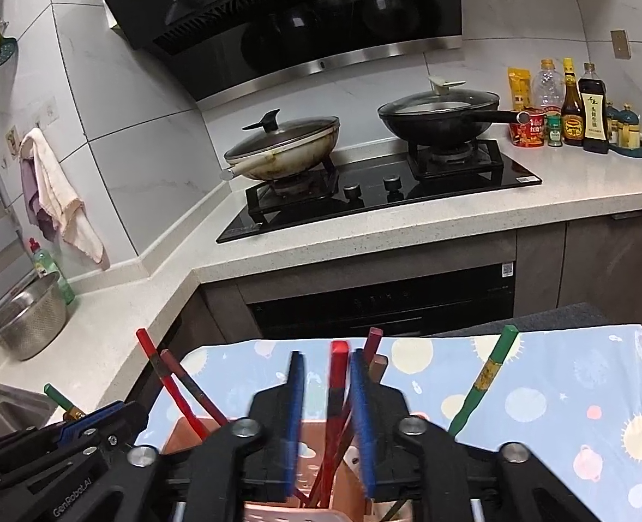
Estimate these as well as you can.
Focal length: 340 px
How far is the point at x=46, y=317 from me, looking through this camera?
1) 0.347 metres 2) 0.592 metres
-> 2
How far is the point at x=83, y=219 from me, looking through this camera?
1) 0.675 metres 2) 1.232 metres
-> 1
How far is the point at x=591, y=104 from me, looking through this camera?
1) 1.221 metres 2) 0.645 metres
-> 2
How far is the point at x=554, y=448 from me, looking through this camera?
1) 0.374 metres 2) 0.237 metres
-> 2
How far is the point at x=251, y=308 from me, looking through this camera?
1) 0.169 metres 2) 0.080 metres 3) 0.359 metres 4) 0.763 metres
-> 4
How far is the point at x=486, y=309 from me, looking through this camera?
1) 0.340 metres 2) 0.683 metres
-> 2
